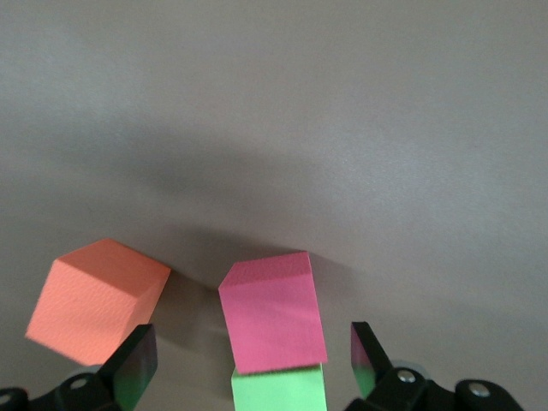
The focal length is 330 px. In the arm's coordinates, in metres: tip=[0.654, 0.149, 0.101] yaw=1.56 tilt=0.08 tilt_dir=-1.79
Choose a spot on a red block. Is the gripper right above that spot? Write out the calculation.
Red block: pixel (272, 311)
Going straight down, the gripper lands at: (263, 297)
Gap right in the image ≈ 0.005 m
Gap up in the image ≈ -0.009 m
Image right, in the arm's axes = (cos(yaw), sin(yaw)) = (cos(1.56), sin(1.56)) = (0.011, 1.000)
Image up, in the arm's axes = (-sin(yaw), cos(yaw)) = (-1.000, 0.011)
Move = gap right × image right + gap up × image up = 0.005 × (0.011, 1.000) + (-0.009) × (-1.000, 0.011) = (0.009, 0.005) m
Target = tip + move = (0.654, 0.149) + (0.009, 0.005) = (0.663, 0.154) m
Distance to move = √(0.009² + 0.005²) = 0.010 m
Lined up (within 0.02 m)? 0.010 < 0.02, so yes
